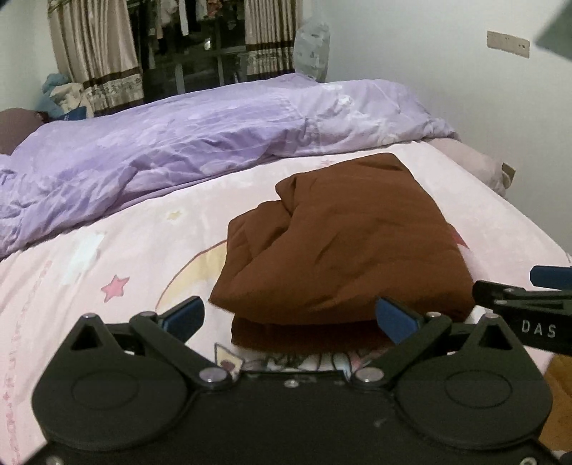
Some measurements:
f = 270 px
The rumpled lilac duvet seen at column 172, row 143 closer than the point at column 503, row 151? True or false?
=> true
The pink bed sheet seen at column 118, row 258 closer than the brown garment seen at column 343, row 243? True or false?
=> false
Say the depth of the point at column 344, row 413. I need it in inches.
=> 1.9 in
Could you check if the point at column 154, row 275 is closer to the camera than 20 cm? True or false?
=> false
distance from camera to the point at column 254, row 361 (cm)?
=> 25.3 cm
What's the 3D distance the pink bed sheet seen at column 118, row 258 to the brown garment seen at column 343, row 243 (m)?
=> 0.388 m
